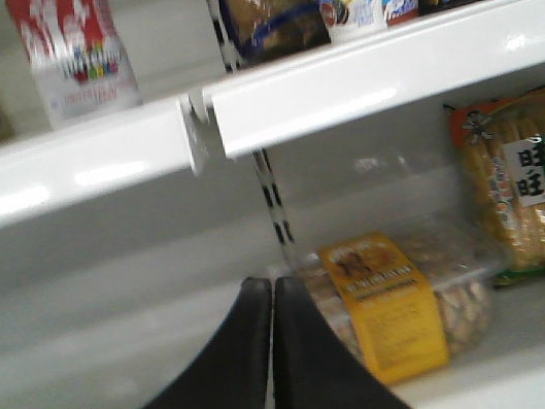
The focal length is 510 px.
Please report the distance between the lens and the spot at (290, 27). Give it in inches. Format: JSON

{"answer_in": 18.0}

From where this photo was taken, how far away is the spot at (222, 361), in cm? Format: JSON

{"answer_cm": 8.1}

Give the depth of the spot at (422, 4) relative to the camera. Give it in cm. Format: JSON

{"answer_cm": 32.4}

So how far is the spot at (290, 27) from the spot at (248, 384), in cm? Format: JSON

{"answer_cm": 42.6}

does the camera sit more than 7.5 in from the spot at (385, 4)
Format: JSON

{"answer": true}

